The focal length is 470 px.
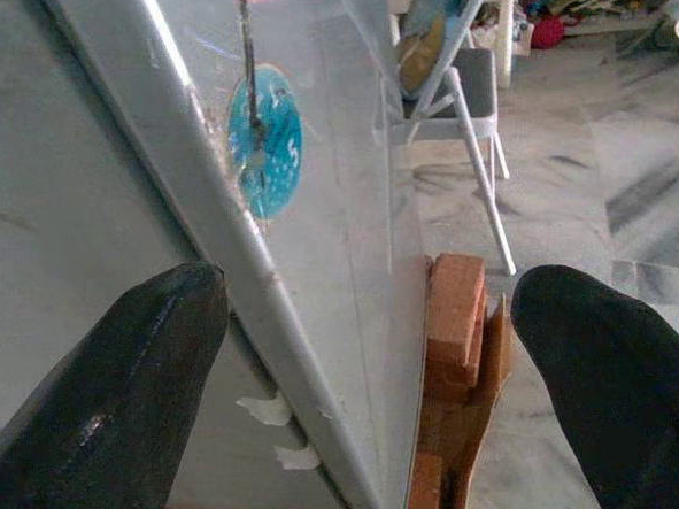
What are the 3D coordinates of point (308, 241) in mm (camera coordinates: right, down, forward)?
(-19, -8, 286)

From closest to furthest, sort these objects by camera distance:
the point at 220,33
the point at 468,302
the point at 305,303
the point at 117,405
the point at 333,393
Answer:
the point at 117,405, the point at 220,33, the point at 305,303, the point at 333,393, the point at 468,302

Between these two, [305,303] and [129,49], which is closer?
[129,49]

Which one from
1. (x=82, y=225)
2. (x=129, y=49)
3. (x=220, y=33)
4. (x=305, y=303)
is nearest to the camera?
(x=129, y=49)

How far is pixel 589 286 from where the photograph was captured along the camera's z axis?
0.09 m

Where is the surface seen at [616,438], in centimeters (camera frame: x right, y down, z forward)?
(4.2, 2.8, 7.0)

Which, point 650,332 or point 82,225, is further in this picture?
point 82,225

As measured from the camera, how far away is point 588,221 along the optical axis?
3.739ft

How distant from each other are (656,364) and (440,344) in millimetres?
723

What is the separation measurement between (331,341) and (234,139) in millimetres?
167

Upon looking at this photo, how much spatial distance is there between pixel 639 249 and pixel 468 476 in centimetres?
67.8

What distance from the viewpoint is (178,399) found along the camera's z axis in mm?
78

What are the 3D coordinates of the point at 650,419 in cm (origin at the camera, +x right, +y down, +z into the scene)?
(4.2, 2.3, 6.3)

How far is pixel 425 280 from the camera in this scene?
0.82 meters

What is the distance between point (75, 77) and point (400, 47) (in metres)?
0.72

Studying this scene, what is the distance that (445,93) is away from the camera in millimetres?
833

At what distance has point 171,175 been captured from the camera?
7.74 inches

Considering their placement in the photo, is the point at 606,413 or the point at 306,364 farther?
the point at 306,364

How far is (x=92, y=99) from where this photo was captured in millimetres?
177

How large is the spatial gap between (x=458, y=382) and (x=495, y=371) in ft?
0.24

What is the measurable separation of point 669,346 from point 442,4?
0.81 metres

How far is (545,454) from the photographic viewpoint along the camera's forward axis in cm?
77.9

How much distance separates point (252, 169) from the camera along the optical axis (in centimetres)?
22.1
